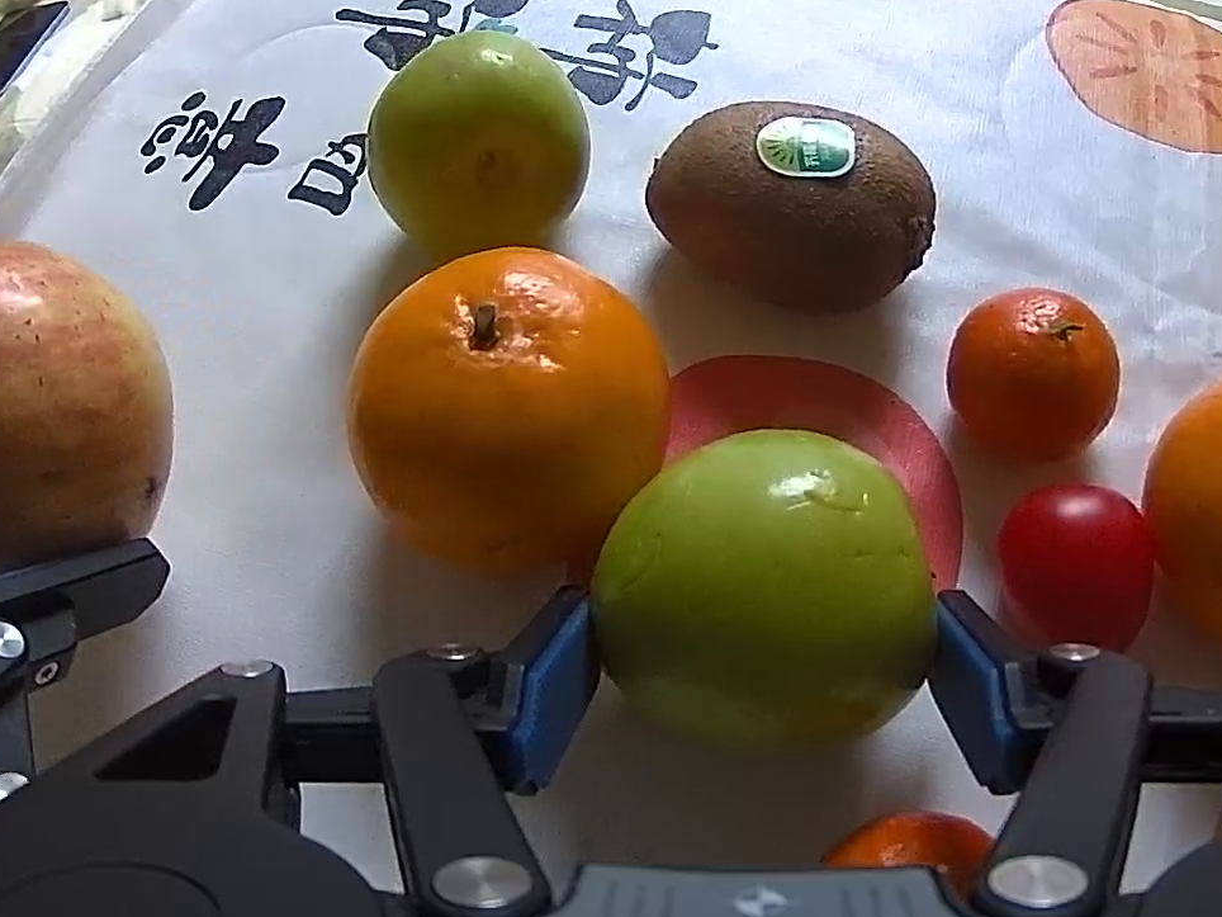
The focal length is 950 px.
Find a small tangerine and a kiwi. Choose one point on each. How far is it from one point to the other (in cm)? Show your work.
Small tangerine: at (1032, 373), depth ≈ 18.1 cm
Kiwi: at (789, 221), depth ≈ 19.4 cm
Offset in the image plane ≈ 5.7 cm
Depth offset = 19.4 − 18.1 = 1.3 cm
Straight-line distance = √(offset in the image plane² + depth offset²) = √(5.7² + 1.3²) = 5.8 cm
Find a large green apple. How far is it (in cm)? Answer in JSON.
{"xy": [763, 589], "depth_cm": 11.9}
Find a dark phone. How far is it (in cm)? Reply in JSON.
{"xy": [3, 56], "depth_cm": 56.5}
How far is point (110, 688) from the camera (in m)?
0.160
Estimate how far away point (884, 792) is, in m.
0.161
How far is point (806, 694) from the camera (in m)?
0.120
